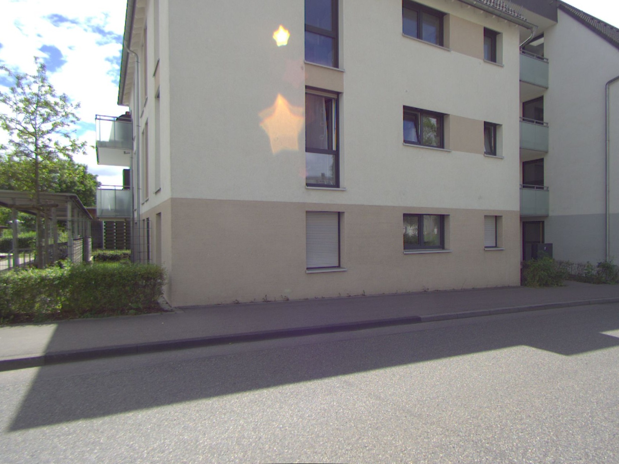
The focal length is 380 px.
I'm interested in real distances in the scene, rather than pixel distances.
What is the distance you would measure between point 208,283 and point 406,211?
5.86 meters

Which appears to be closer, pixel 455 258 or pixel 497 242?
pixel 455 258

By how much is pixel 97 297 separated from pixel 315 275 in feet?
14.9

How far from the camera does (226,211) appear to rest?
8020 millimetres

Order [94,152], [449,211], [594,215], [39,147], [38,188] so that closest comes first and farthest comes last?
[39,147] < [38,188] < [449,211] < [594,215] < [94,152]

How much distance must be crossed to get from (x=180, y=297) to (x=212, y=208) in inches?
72.2

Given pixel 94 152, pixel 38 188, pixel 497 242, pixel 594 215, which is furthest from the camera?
pixel 94 152

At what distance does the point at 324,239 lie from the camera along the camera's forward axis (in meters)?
9.46

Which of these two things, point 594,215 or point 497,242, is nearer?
point 497,242

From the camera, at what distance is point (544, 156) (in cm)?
1776

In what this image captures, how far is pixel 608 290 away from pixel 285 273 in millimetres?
10018

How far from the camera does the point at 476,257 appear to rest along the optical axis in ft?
38.9

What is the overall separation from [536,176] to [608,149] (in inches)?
190

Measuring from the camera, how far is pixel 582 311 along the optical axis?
28.0 feet

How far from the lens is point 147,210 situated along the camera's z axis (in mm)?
10453

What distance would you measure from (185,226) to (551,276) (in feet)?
40.5

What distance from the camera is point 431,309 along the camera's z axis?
304 inches

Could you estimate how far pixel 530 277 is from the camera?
41.3 ft

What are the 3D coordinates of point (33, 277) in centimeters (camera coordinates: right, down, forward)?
(-458, 72, 629)

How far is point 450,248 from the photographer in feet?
37.1

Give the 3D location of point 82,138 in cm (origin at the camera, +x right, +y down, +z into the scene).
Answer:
(-499, -199, 839)

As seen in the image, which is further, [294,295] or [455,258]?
[455,258]

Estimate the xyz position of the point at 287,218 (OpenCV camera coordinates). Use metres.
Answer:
(-0.51, -0.30, 8.70)
